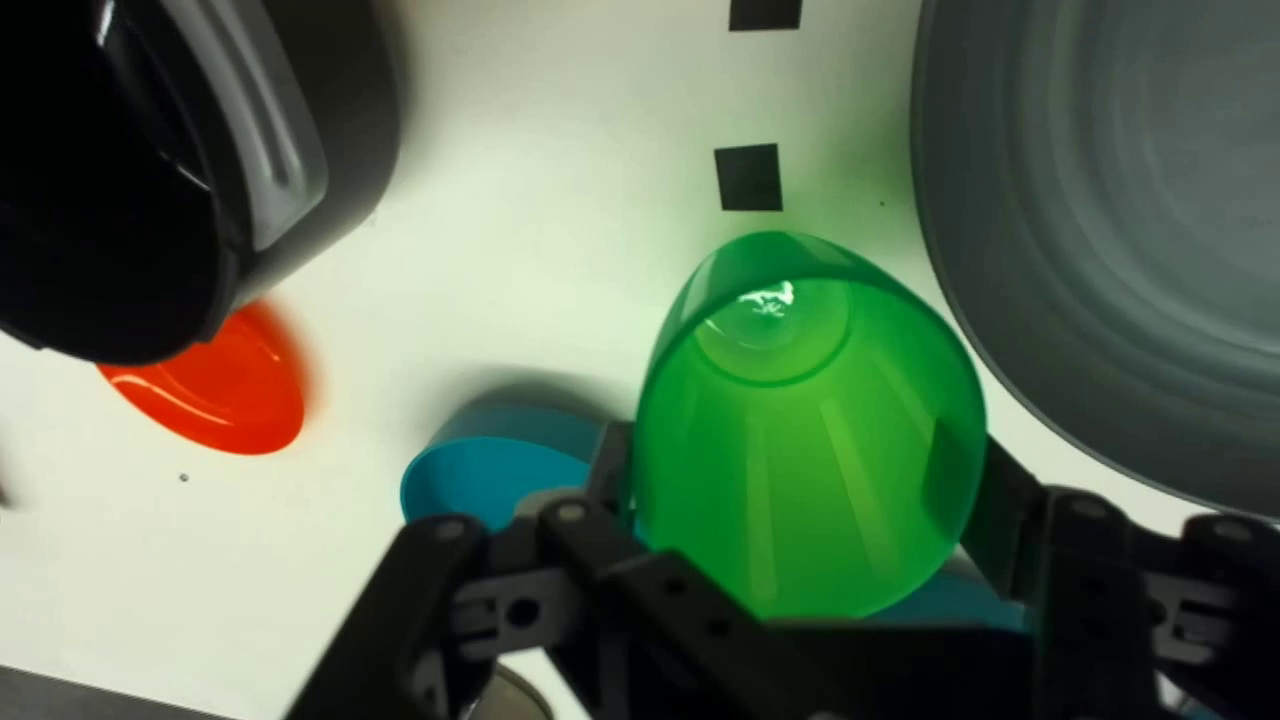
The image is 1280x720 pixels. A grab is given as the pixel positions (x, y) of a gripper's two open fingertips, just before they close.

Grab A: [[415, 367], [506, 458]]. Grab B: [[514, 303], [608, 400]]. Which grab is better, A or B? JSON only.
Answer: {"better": "A", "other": "finger_hits_object"}

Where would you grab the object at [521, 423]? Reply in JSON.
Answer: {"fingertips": [[411, 375], [499, 457]]}

